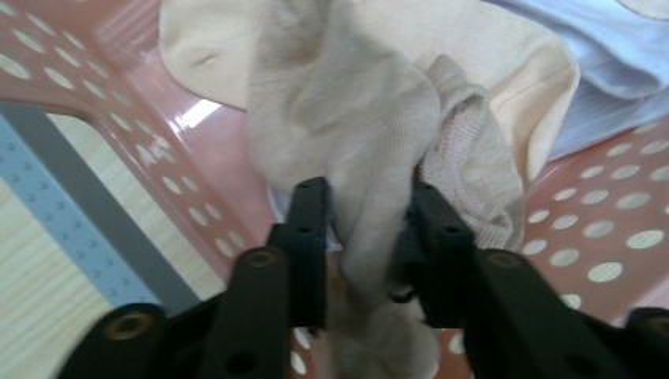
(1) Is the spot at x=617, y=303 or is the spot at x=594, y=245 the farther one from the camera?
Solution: the spot at x=594, y=245
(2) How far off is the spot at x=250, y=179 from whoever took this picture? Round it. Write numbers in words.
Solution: sixteen centimetres
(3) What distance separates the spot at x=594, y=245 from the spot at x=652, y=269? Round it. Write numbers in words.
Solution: two centimetres
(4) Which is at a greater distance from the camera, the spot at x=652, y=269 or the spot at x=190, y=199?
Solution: the spot at x=190, y=199
